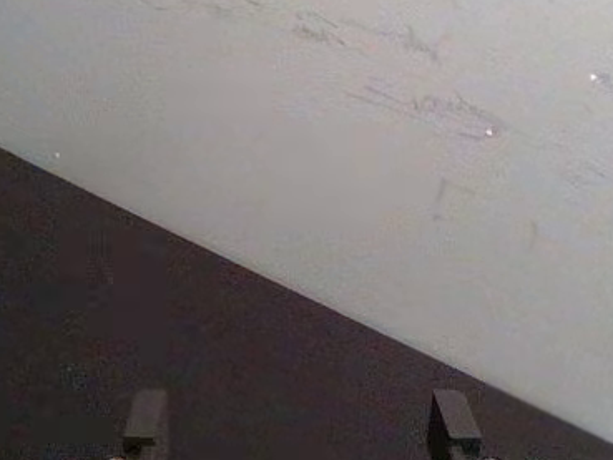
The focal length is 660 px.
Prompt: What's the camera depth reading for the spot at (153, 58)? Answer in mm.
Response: ~416mm

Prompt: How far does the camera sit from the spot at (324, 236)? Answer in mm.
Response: ~438mm

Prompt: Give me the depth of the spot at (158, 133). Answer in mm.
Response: ~437mm

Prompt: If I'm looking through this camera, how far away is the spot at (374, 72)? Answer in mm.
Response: ~389mm

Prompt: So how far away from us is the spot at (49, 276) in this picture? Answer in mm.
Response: ~374mm

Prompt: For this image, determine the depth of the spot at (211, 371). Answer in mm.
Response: ~365mm

